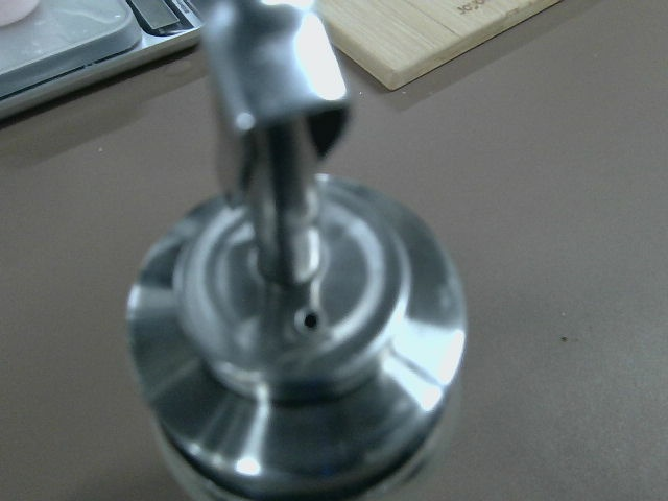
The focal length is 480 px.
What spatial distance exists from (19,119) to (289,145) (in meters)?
0.366

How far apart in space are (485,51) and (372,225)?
338mm

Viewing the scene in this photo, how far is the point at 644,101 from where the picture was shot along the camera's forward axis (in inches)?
13.02

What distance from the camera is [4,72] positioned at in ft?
1.003

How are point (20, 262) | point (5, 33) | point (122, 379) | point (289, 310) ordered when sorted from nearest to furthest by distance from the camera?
point (289, 310), point (122, 379), point (20, 262), point (5, 33)

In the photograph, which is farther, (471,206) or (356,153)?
(356,153)

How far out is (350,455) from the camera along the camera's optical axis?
6.9 cm

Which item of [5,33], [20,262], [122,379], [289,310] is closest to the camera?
[289,310]

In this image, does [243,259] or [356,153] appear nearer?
[243,259]

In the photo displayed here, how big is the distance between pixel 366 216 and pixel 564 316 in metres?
0.205

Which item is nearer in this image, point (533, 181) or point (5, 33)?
point (533, 181)

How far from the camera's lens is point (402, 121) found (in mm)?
325

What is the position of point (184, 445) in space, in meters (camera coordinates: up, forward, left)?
(-0.028, 0.070, 0.022)

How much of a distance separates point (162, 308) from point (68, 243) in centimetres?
23.9

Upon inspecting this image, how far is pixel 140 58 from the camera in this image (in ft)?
1.152

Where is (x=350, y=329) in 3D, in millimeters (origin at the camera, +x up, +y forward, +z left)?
(-11, 69, -2)

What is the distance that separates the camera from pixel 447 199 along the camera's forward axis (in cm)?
28.8

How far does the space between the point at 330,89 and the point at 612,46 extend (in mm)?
403

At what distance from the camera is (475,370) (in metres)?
0.232

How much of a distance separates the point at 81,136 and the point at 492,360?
293mm

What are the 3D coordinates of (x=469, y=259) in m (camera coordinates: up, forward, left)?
(-0.006, 0.266, -0.074)

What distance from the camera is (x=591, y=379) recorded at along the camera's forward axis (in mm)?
229

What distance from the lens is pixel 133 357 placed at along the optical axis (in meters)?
0.235
